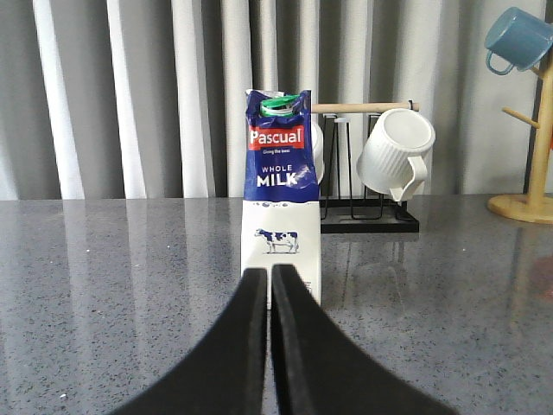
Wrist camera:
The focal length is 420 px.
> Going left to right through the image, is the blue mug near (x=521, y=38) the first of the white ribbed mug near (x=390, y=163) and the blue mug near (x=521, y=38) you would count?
no
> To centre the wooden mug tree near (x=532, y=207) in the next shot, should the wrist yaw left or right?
right
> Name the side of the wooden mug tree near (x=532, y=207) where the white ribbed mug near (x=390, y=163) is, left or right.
left
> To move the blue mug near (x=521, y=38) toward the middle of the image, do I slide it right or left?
left
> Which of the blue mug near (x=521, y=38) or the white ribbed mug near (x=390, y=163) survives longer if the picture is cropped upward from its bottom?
the blue mug
